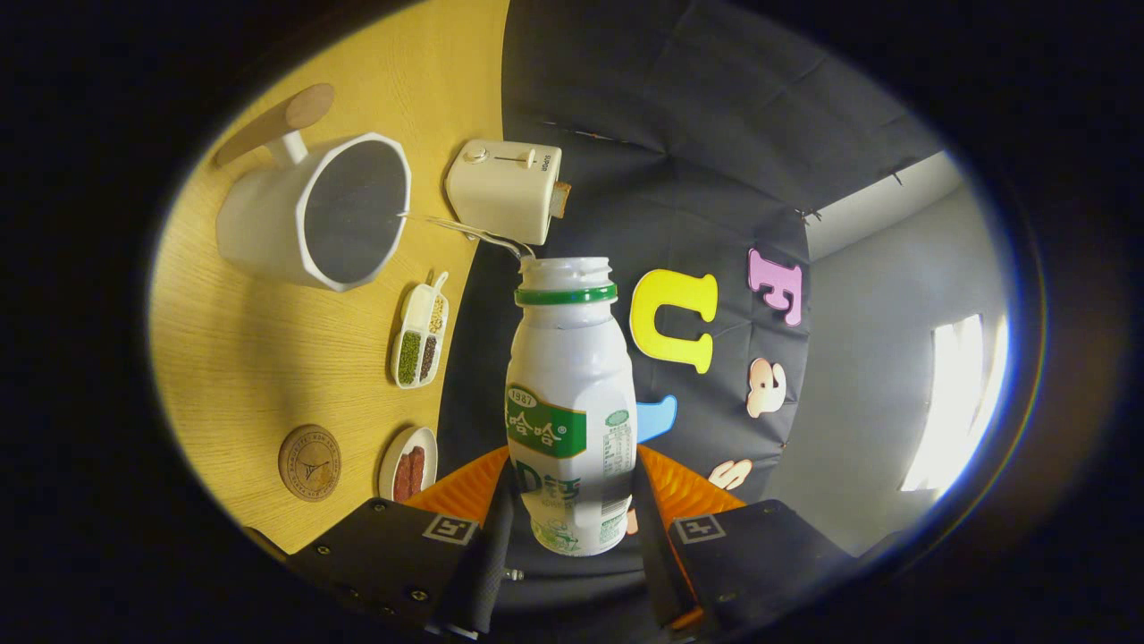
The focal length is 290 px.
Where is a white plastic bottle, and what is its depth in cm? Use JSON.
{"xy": [569, 392], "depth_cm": 9.9}
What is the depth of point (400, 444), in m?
0.386
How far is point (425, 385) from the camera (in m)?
0.579
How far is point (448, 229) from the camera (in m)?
0.565
